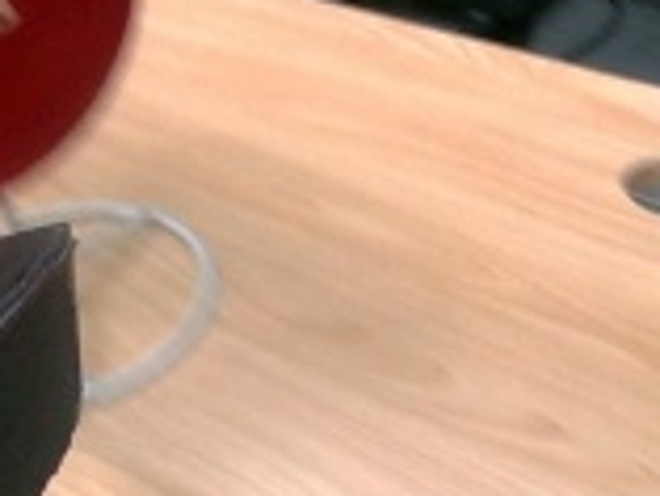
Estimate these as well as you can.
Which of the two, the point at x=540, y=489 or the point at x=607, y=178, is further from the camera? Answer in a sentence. The farther one is the point at x=607, y=178.
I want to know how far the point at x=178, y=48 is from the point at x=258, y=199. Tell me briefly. approx 190 millimetres
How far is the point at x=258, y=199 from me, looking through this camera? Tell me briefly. Close to 465 millimetres.
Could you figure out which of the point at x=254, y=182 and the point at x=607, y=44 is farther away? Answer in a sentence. That's the point at x=607, y=44.
